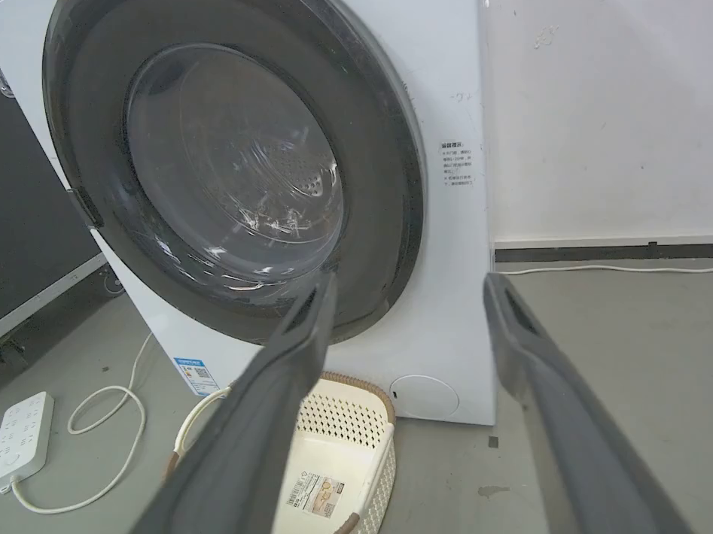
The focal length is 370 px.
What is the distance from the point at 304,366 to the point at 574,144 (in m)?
0.93

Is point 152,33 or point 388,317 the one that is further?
point 388,317

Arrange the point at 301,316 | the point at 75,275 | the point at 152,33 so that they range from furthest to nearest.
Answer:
the point at 75,275 > the point at 152,33 > the point at 301,316

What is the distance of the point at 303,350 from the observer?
0.08 metres

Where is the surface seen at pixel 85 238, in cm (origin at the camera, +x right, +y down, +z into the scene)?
(-85.0, -9.2, 123.9)

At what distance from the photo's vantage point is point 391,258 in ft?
1.35

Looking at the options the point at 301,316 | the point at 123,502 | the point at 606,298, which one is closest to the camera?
the point at 301,316

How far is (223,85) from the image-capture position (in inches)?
17.27

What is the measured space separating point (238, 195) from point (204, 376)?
40.9cm

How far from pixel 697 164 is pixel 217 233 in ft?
3.27

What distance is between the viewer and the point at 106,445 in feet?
2.64

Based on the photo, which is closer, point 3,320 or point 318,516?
point 318,516

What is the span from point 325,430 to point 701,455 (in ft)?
1.97

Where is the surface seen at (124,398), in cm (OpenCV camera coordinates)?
(-53.9, 30.7, 91.4)

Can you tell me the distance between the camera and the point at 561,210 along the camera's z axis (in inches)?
34.89

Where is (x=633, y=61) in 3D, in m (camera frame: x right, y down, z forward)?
(0.563, -0.422, 0.675)

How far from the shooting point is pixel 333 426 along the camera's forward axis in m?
0.66

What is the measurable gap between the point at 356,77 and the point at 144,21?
23.3cm

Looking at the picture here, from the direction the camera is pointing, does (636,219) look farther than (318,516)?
Yes

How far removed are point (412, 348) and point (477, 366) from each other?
0.325ft

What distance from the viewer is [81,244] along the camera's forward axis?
1.23 metres

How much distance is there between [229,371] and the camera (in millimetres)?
725

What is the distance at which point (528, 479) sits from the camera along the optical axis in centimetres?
53.3
